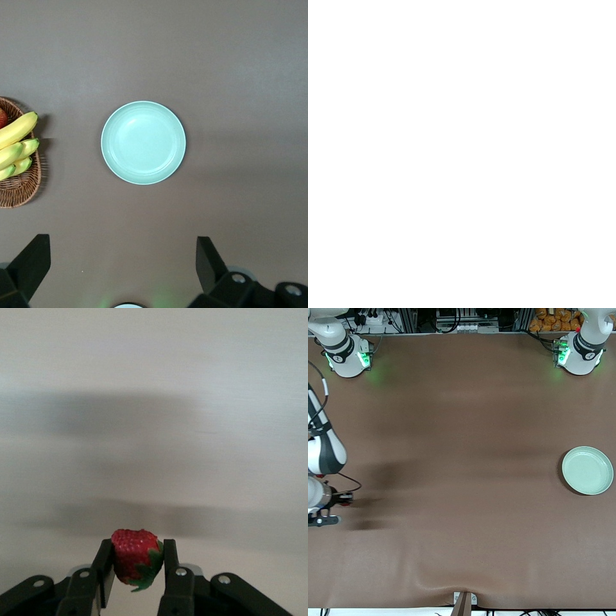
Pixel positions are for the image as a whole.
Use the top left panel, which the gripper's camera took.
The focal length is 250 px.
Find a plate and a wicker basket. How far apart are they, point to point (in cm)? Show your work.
Plate: pixel (143, 142), depth ≈ 60.3 cm
Wicker basket: pixel (5, 189), depth ≈ 63.7 cm
Gap in the image plane ≈ 37.5 cm
Depth gap = 63.7 - 60.3 = 3.4 cm
Total distance = √(gap in the image plane² + depth gap²) = √(37.5² + 3.4²) = 37.7 cm
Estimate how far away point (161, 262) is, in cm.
66.6
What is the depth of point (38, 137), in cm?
61.6
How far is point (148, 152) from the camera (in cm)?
60.6
